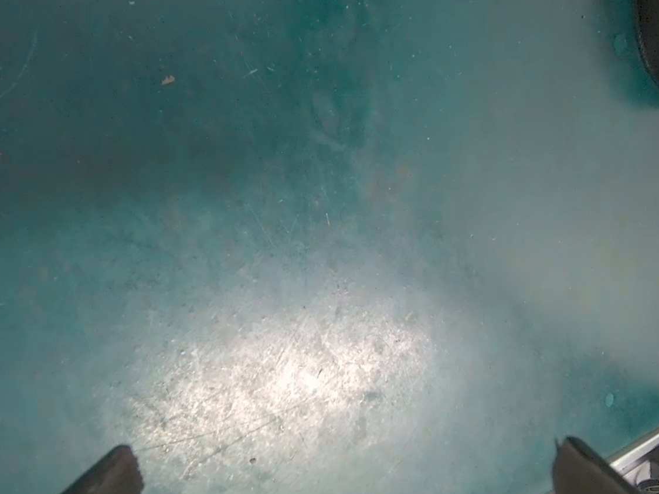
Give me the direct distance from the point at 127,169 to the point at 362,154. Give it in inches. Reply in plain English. 5.0 inches
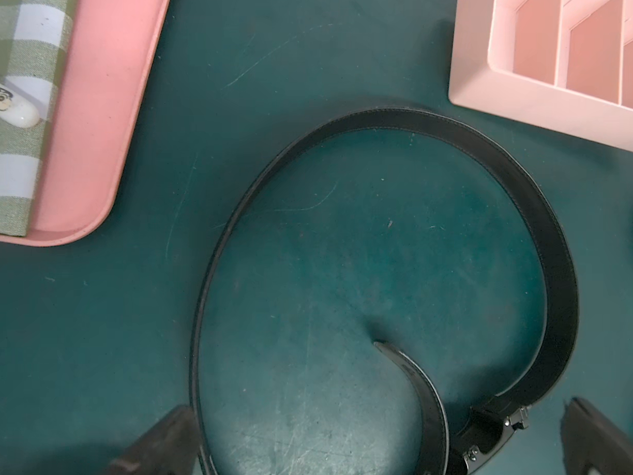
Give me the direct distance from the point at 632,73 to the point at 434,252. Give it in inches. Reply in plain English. 12.3 inches
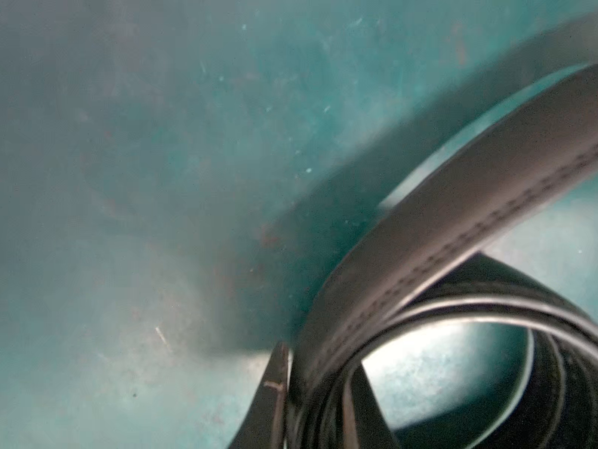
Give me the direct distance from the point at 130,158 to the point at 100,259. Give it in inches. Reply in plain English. 1.5 inches
